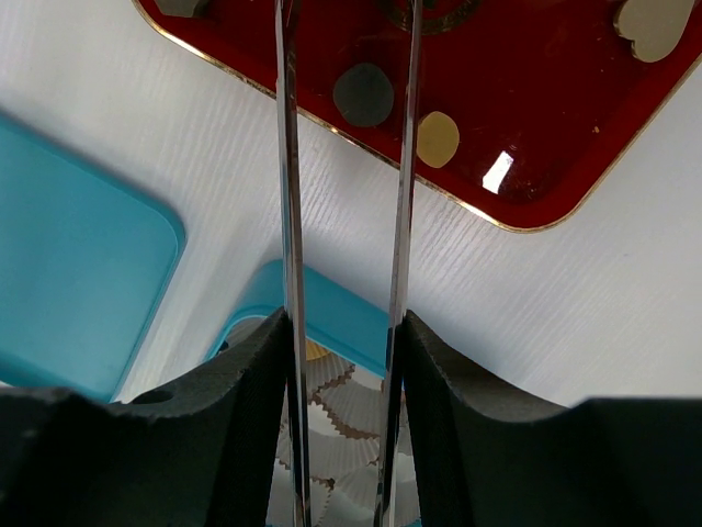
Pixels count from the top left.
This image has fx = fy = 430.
Input: In which direction and by how much should the end effector translate sideways to align with the red tray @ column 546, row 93? No need to be exact. Answer in a sentence.
Output: It comes to 97 mm to the right.
Input: What left-right shift would put the TCP in line with the blue lid @ column 91, row 249? No need to be exact. Tell me briefly.
Output: Looks like 160 mm to the left.
Input: How far does the camera sit from the red tray? No need to be exact. Answer in a sentence.
Output: It's roughly 207 mm from the lens.
Input: Ignoring left-right and up-down, how far ahead of the fingers along the approach axis is the blue lid @ column 91, row 249? No need to be exact. Tell me briefly.
Output: Approx. 93 mm.
